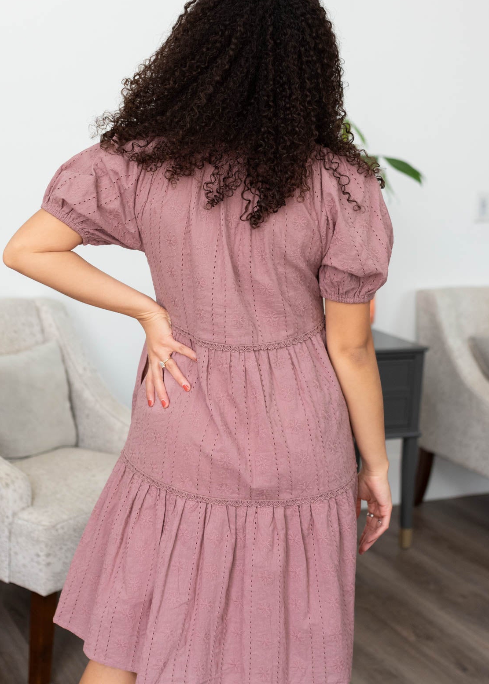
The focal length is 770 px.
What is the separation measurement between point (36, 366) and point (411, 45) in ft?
6.34

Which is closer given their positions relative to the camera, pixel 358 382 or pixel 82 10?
pixel 358 382

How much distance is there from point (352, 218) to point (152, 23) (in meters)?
1.84

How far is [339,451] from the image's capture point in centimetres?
122

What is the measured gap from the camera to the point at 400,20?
3.00m

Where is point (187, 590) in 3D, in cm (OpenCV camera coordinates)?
(-9, 37, 117)

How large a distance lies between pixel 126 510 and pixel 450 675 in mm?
1288

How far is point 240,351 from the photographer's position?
116 cm

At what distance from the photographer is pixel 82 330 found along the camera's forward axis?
9.01 feet

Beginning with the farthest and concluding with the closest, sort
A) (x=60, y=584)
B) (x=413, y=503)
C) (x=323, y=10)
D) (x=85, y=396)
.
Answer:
(x=413, y=503) → (x=85, y=396) → (x=60, y=584) → (x=323, y=10)

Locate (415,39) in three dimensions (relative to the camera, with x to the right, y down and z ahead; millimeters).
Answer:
(679, -1201, 3048)

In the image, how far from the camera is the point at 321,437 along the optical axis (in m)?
1.19

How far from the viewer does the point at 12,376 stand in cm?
228

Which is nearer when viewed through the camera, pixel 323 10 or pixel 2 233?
pixel 323 10

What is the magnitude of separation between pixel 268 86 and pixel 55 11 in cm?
175

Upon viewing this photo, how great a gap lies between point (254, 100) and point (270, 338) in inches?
13.5

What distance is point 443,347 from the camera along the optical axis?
10.1 ft

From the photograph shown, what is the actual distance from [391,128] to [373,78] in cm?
21

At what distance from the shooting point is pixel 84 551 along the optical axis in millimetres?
1269

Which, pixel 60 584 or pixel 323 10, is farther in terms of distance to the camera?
pixel 60 584

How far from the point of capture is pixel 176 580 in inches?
45.9

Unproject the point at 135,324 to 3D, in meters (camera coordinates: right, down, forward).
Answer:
(-0.40, -0.06, 2.81)

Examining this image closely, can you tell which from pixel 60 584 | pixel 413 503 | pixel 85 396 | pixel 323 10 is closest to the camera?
pixel 323 10
